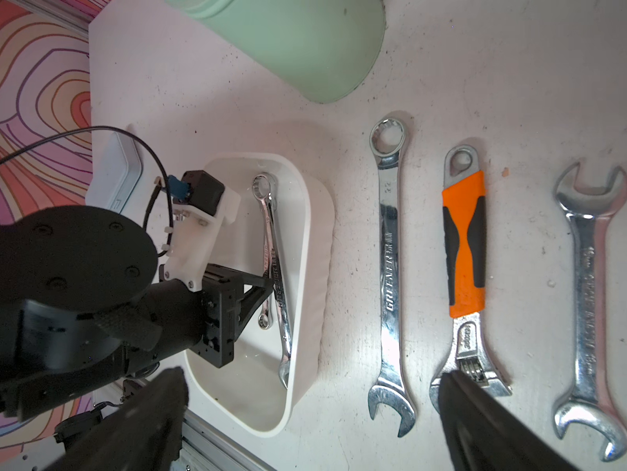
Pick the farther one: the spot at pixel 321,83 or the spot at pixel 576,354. The spot at pixel 321,83
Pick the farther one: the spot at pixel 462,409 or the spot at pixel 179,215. The spot at pixel 179,215
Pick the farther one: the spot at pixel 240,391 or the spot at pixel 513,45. The spot at pixel 240,391
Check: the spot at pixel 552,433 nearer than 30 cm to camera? Yes
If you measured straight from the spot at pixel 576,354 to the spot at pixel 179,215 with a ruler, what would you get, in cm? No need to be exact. Approx. 31 cm
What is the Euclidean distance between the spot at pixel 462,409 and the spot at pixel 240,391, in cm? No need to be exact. Approx. 28 cm
